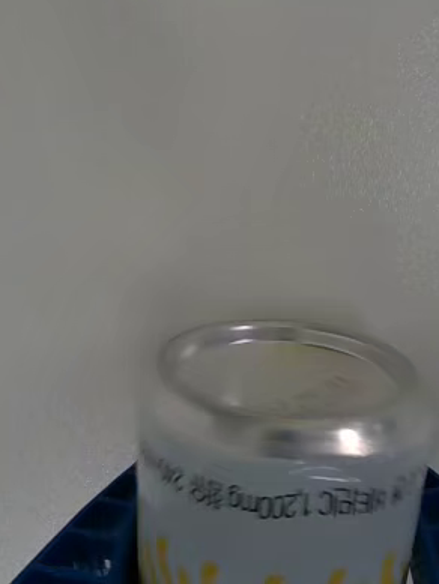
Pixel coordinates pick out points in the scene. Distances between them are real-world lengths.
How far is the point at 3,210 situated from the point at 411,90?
0.300 feet

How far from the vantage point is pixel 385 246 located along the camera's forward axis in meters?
0.122

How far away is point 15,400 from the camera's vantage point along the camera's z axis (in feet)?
0.477

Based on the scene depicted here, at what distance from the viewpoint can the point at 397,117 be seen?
11.7 centimetres

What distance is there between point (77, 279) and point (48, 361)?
0.021 meters

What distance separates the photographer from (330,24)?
0.378ft

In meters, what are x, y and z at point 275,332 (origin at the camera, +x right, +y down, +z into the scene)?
(0.012, 0.009, 0.129)

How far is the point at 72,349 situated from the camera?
0.459 ft

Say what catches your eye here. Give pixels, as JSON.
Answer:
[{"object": "slim can", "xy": [278, 538]}]

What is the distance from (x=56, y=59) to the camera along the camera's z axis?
128 millimetres

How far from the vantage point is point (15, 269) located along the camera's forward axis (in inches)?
5.47

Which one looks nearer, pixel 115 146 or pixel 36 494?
pixel 115 146

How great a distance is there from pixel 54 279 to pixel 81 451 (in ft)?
0.137

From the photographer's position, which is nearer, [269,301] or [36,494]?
[269,301]

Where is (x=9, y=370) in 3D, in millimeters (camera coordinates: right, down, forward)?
(-49, 19, 144)

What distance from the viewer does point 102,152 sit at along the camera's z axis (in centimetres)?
13.0

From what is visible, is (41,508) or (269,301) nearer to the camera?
(269,301)
